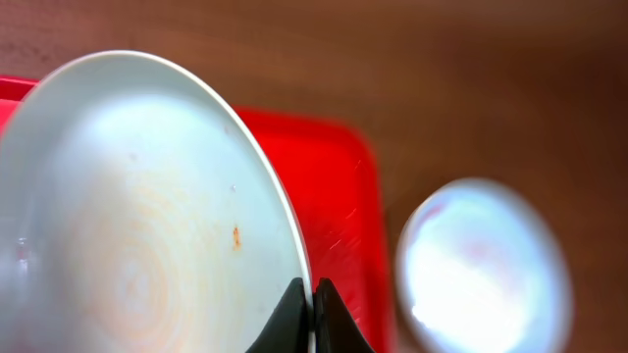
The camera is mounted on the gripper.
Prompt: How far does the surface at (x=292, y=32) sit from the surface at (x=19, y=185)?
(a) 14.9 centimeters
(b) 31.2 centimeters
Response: b

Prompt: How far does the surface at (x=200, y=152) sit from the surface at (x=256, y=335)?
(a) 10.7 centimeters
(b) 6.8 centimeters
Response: b

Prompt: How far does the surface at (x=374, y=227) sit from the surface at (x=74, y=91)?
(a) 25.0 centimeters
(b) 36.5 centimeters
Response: a

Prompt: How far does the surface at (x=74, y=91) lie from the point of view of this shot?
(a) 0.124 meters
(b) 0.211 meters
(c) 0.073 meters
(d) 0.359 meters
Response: a

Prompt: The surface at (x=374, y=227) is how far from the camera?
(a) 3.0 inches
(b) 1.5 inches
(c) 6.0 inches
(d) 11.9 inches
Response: d

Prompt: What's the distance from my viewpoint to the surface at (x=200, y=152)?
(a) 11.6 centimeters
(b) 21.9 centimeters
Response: a

